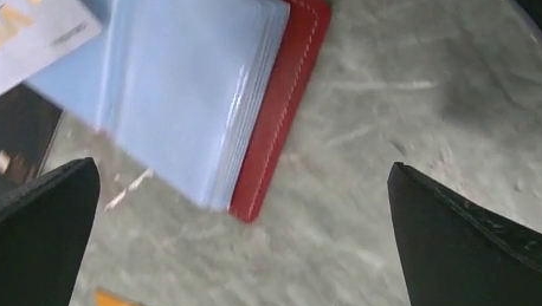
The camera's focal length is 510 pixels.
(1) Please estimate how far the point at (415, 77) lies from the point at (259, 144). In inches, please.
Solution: My estimate is 3 in.
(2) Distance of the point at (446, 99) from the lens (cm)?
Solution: I'd say 16 cm.
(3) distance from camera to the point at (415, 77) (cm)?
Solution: Approximately 17 cm.
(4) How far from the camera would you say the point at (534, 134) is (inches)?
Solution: It's about 6 in away.
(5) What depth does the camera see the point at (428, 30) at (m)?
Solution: The point at (428, 30) sits about 0.16 m away.
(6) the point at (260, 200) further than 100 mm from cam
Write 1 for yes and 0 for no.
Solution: 1
